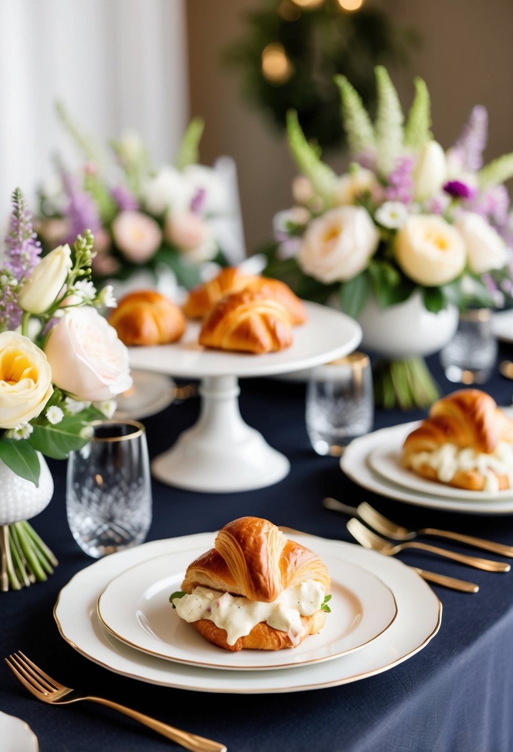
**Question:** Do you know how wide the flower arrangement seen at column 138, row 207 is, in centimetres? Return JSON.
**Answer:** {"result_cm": 26.0}

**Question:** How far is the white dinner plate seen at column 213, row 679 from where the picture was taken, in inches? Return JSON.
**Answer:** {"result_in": 39.7}

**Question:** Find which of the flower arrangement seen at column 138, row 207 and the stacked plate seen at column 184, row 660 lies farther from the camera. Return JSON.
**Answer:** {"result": "flower arrangement"}

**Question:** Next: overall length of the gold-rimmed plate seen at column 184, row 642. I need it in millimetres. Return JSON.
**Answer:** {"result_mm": 223}

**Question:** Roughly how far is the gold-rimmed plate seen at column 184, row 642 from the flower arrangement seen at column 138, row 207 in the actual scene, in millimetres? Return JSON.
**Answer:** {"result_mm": 1010}

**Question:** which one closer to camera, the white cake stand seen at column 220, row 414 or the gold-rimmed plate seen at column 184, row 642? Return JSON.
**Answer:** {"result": "gold-rimmed plate"}

